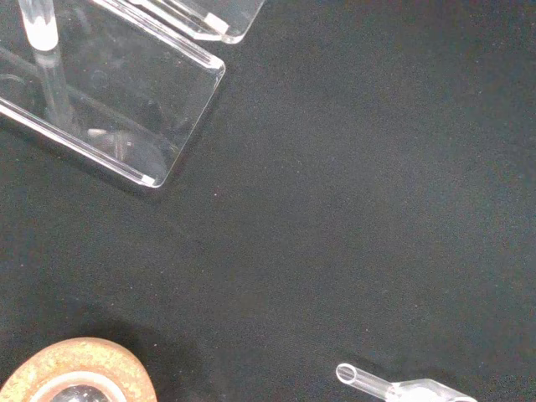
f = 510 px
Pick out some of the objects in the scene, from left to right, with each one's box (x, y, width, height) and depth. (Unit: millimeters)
1. clear plastic tray: [0, 0, 224, 188]; 312 mm
2. clear plastic tube: [18, 0, 41, 52]; 278 mm
3. clear plastic tube: [336, 363, 58, 37]; 327 mm

